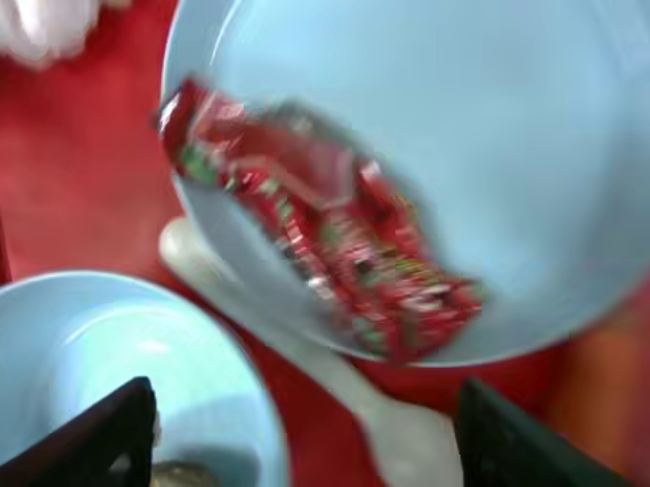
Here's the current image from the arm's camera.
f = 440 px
Prompt: How far does the camera sit from the red-and-white wrapper at pixel (322, 223)? Report lengths in metres. Write "null" for anything that's not in the picture.
Response: 0.165

Prompt: Point to a white spoon. Write "null" for anything that's not in the picture.
Response: (377, 407)

Prompt: What is the true 3D distance from the point at (524, 115) to the point at (566, 346)? Report lengths in metres.
Response: 0.096

Prompt: The point at (627, 45) is how far from the camera? Report lengths in metres.
Response: 0.177

